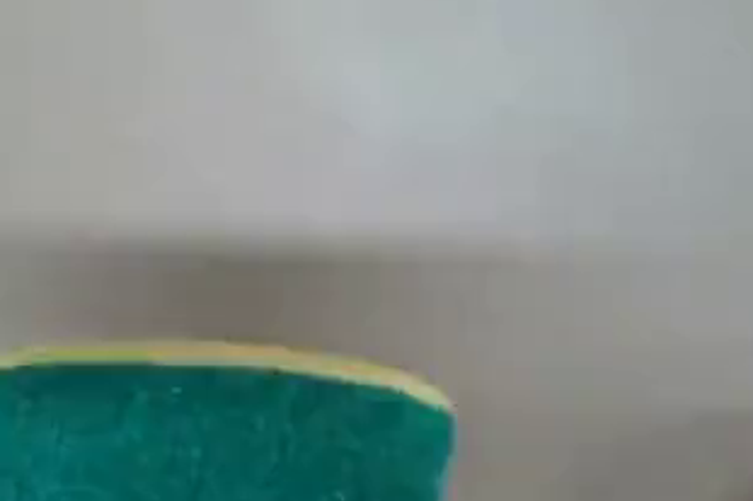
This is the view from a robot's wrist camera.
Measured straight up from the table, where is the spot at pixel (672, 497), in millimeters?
0 millimeters
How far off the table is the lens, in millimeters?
278 millimeters
